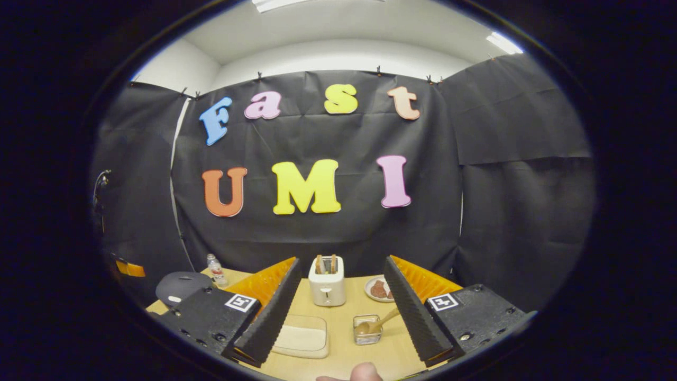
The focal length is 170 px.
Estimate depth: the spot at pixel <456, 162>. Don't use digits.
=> ninety-two centimetres
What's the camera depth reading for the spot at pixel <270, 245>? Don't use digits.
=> eighty-three centimetres
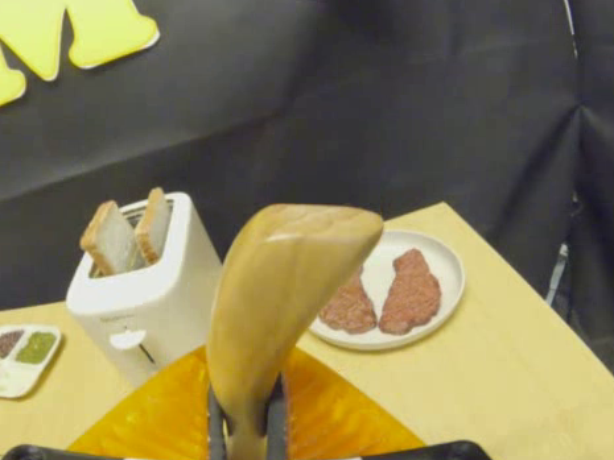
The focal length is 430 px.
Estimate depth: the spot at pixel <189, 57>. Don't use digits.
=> fifty-seven centimetres
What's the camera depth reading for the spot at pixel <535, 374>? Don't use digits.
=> thirty-four centimetres
